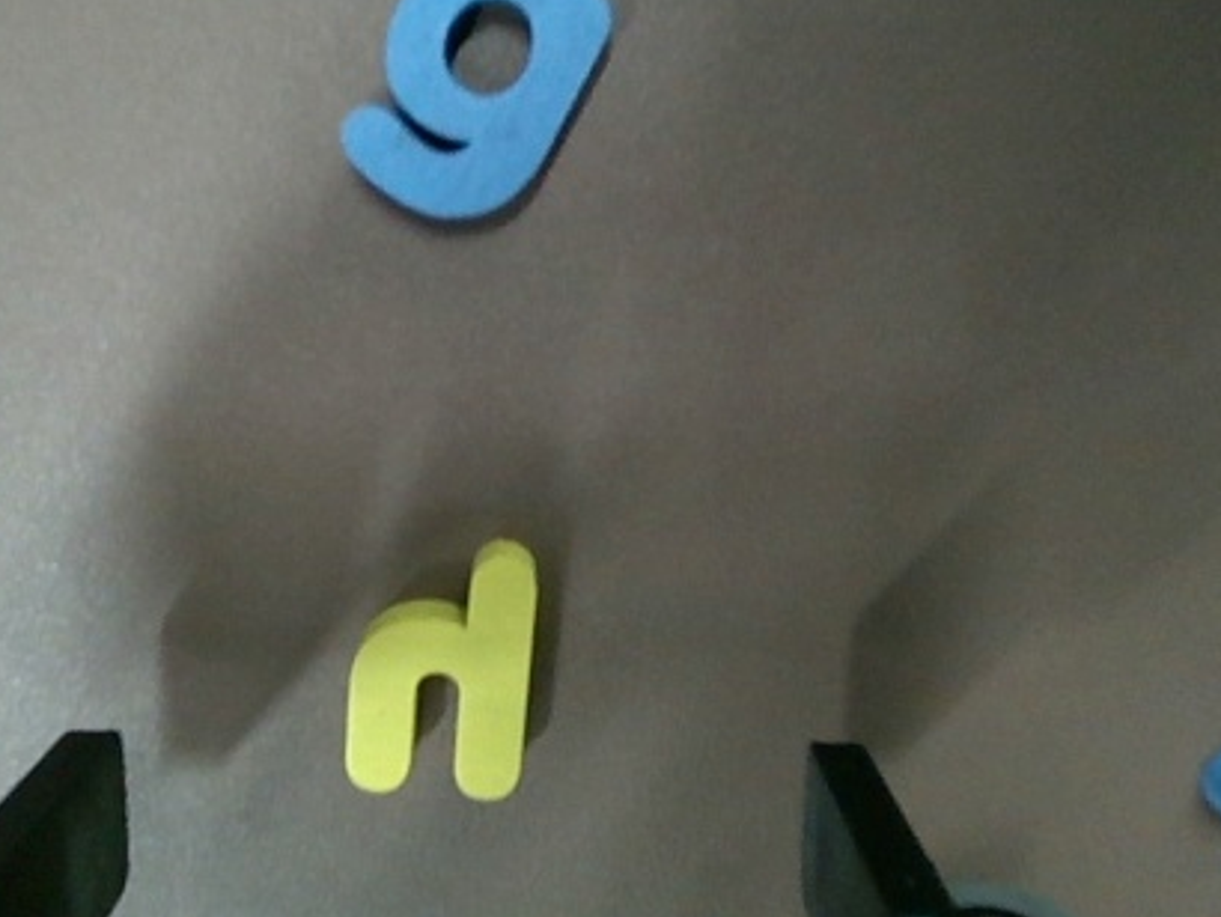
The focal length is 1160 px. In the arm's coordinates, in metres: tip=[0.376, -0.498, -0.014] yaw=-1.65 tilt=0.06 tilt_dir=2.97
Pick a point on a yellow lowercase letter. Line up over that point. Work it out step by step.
Yellow lowercase letter: at (448, 671)
Spot straight below the gripper: (466, 797)
Offset right in the image: about 0.000 m
Offset up in the image: about 0.025 m
Image right, in the arm's axes = (cos(yaw), sin(yaw)) = (cos(-1.65), sin(-1.65)) = (-0.079, -0.997)
Image up, in the arm's axes = (-sin(yaw), cos(yaw)) = (0.997, -0.079)
Move = offset right * image right + offset up * image up = 0.000 * (-0.079, -0.997) + 0.025 * (0.997, -0.079) = (0.025, -0.002) m
Target = tip + move = (0.376, -0.498) + (0.025, -0.002) = (0.401, -0.500) m
Length of the move = sqrt(0.025^2 + (-0.002)^2) = 0.025 m
Lined up already (within 0.02 m)? 0.025 >= 0.02, so no
